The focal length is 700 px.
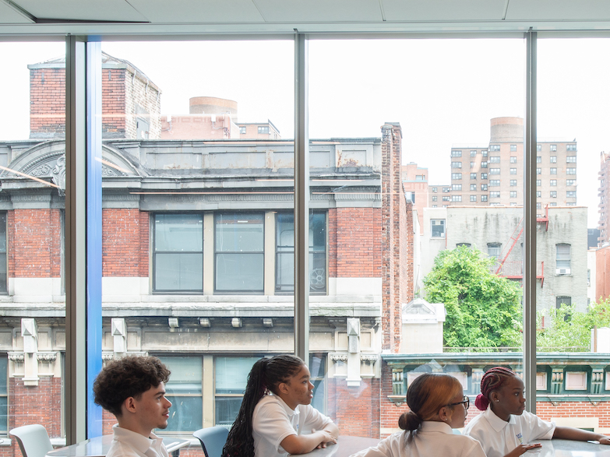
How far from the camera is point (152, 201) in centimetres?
483

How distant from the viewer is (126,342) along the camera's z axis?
479cm

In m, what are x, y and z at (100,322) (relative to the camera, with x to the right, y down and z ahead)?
(-1.31, 0.62, 4.79)

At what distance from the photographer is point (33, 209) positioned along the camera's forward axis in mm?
4879

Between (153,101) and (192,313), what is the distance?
1400 mm

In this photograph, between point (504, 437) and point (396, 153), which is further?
point (396, 153)

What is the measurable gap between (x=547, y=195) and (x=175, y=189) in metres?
2.40

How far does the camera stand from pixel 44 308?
4812 millimetres

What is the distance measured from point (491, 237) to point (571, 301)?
0.63 meters

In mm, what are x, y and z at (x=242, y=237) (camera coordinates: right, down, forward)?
(-386, 59, 4662)

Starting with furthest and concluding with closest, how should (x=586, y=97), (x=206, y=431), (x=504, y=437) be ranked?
(x=586, y=97) > (x=206, y=431) > (x=504, y=437)

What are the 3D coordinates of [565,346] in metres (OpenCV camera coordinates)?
(1.62, 0.73, 4.15)

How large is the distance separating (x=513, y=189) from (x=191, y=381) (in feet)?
7.96

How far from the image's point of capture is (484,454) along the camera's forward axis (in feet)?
7.45

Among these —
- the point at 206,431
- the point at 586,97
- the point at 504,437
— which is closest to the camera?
the point at 504,437

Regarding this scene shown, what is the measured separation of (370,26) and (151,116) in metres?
1.54

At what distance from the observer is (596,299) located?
412cm

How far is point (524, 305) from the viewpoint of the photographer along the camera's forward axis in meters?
4.18

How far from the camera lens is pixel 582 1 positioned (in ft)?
12.2

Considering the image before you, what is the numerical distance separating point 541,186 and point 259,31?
2005mm

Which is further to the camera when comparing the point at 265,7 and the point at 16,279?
the point at 16,279

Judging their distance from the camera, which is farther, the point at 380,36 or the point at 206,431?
the point at 380,36

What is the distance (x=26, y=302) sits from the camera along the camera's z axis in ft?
15.9
